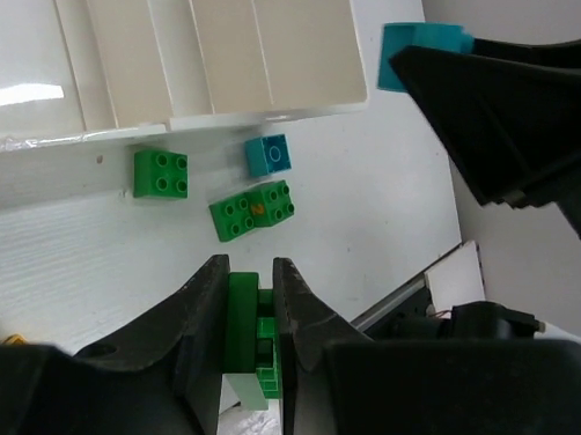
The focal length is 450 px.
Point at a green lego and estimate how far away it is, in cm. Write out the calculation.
Location: (161, 170)
Edge pixels: (135, 173), (188, 174)
Apparent span = √((188 − 135)² + (174 − 173)²) = 53 px
Actual span ≈ 3.6 cm
Distance from the camera = focal length × actual span ÷ apparent span = 450 × 3.6 ÷ 53 = 30.6 cm
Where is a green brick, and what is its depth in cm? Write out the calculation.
Location: (269, 199)
Edge pixels: (250, 210), (290, 198)
Apparent span = √((290 − 250)² + (210 − 198)²) = 42 px
Actual span ≈ 3.6 cm
Distance from the camera = focal length × actual span ÷ apparent span = 450 × 3.6 ÷ 42 = 38.6 cm
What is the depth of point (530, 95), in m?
0.193
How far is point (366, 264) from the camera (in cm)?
51.5
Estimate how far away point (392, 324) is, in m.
0.527
